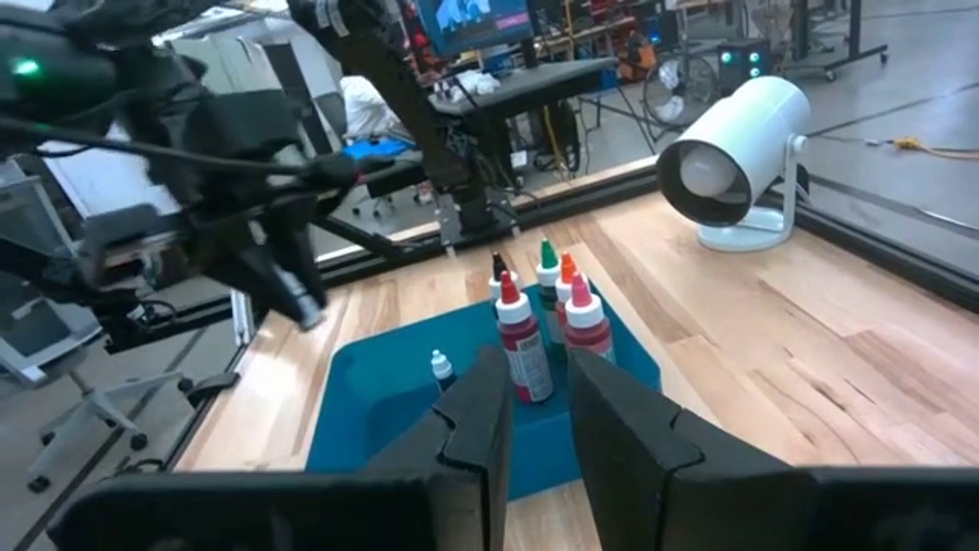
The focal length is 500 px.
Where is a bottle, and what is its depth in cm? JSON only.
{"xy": [531, 380], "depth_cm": 42.3}
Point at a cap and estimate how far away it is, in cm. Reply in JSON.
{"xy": [514, 312], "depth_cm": 39.7}
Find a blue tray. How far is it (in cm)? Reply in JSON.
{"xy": [383, 391], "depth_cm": 49.9}
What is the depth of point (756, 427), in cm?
35.3
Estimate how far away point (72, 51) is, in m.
0.28
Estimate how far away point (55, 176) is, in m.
3.35
